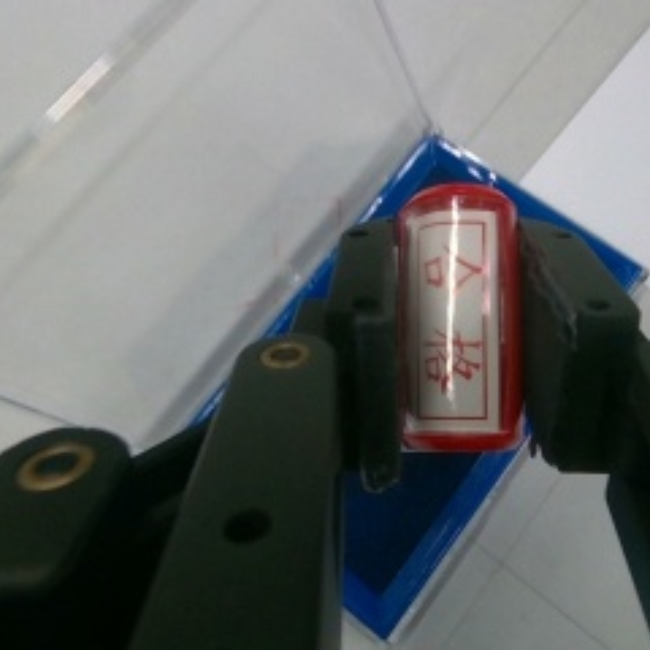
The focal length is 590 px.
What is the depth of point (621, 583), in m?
0.175
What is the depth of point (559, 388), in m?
0.086
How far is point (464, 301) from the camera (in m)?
0.102
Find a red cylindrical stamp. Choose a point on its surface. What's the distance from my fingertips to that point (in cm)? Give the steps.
Where the fingertips would meet: pixel (440, 299), depth ~ 10.8 cm
Red cylindrical stamp: pixel (459, 323), depth ~ 10.2 cm
Ahead = object depth - fingertip depth = 10.2 - 10.8 = -0.6 cm
Right of the fingertips ~ 0.3 cm
Down from the fingertips ~ 0.4 cm
Total distance = sqrt(ahead**2 + right**2 + down**2) = sqrt((-0.6)**2 + 0.3**2 + 0.4**2) = 0.8 cm
